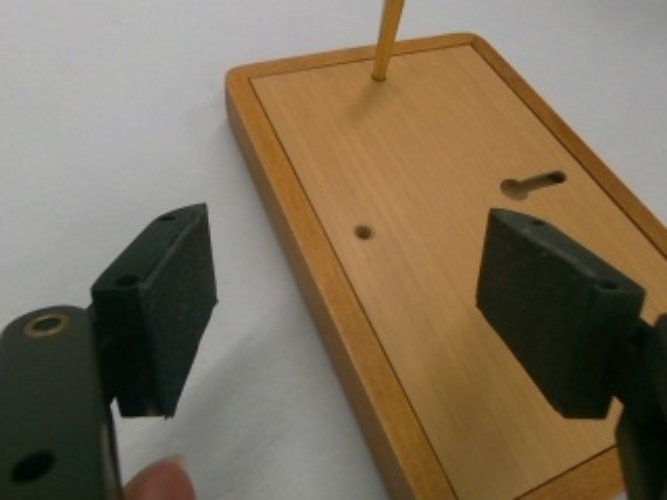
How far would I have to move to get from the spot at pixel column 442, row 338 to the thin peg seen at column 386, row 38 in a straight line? Somewhere around 4.4 inches.
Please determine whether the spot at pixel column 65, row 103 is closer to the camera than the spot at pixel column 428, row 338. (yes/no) No.
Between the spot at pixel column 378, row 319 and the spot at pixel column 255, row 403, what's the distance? Roughly 1.6 inches in a straight line.
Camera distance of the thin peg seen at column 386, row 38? Roughly 6.5 inches from the viewpoint.
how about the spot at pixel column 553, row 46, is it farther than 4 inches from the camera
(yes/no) Yes.
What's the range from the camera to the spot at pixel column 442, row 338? I'd say 4.8 inches.
